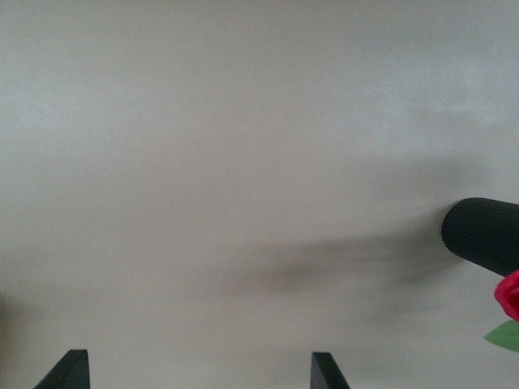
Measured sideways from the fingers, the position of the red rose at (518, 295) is 195 mm right.
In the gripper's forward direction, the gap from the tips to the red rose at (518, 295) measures 72 mm.
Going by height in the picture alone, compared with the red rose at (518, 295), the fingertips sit lower.
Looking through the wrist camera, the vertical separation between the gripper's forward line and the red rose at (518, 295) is 5 mm up.
